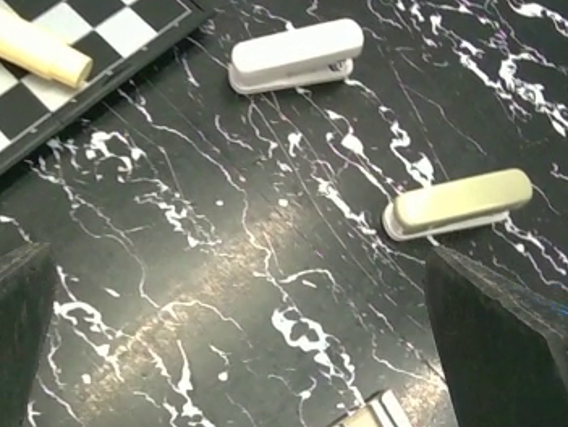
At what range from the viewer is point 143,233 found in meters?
0.457

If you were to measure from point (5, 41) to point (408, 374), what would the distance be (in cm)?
37.3

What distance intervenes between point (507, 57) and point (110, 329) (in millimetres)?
420

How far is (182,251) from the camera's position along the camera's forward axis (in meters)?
0.458

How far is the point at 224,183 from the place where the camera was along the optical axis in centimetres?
48.3

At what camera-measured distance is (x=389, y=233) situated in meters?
0.492

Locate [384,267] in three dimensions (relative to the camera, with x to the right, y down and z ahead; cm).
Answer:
(7.5, 4.0, 48.6)

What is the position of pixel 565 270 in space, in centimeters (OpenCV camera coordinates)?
(22.3, 4.5, 51.7)

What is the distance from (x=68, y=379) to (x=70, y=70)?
0.214 metres

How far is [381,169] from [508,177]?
0.097 meters

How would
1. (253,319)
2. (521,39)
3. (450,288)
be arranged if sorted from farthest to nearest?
(521,39) → (253,319) → (450,288)

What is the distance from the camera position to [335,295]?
471 millimetres

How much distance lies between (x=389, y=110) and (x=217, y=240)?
18.7 centimetres

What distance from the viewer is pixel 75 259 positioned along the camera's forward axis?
44.0 cm

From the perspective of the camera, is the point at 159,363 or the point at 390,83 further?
the point at 390,83

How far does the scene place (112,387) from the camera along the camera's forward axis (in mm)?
417

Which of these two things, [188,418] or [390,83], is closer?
[188,418]

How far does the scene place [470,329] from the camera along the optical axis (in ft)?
0.411

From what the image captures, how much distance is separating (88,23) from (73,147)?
10.2cm

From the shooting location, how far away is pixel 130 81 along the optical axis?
49.7cm

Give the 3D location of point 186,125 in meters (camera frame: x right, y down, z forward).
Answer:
(-0.077, -0.069, 0.494)

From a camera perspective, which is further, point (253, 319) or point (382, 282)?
point (382, 282)

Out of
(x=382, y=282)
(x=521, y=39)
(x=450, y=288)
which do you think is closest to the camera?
(x=450, y=288)
